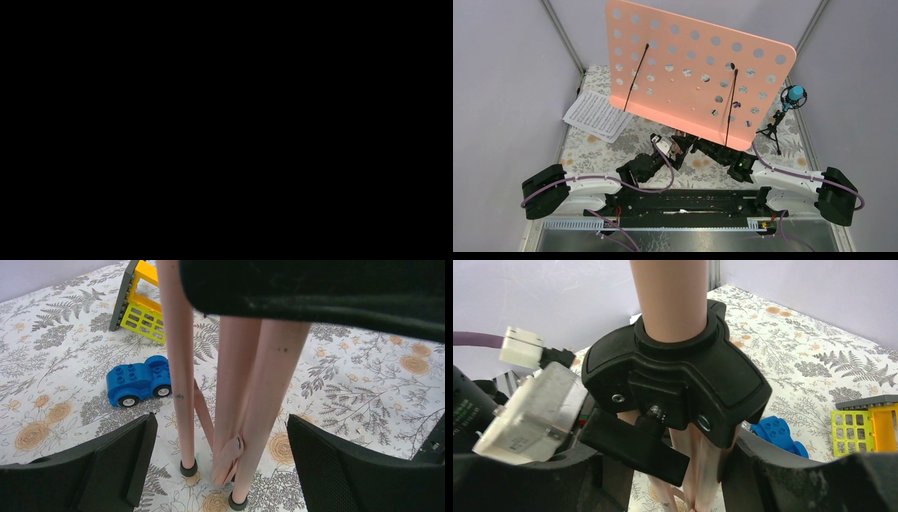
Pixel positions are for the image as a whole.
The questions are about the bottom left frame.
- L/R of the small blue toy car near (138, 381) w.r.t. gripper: Left
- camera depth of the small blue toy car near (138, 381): 0.297 m
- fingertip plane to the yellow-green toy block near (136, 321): 0.240 m
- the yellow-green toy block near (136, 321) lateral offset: Left: 0.142 m
